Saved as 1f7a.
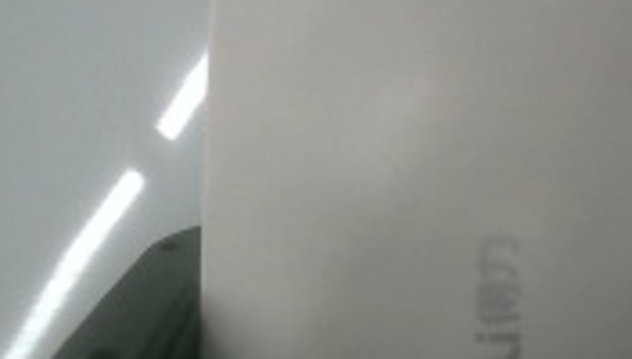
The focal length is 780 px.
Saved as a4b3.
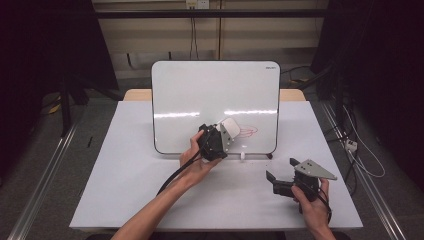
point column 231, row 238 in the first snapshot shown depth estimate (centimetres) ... 7.9
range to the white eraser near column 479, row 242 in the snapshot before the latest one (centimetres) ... 7.5
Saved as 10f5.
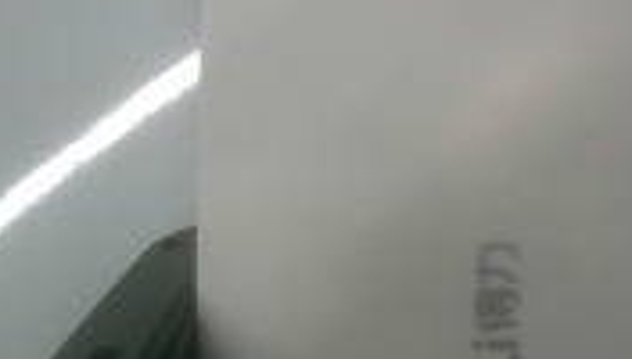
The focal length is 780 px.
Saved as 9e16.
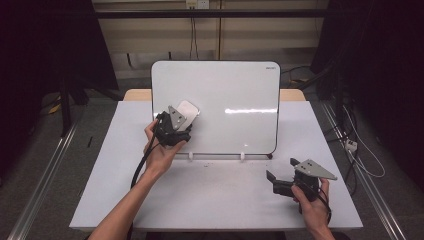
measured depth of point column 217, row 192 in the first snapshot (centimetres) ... 8.0
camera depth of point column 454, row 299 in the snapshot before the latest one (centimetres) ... 7.8
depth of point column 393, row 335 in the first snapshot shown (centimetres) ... 7.5
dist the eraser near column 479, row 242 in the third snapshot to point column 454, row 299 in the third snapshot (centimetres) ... 0.6
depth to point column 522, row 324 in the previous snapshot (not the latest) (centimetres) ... 7.7
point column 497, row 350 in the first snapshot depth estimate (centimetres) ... 7.4
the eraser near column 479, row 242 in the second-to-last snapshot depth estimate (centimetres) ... 7.9
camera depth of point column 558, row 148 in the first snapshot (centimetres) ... 7.6
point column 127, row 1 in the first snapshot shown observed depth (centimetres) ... 17.8
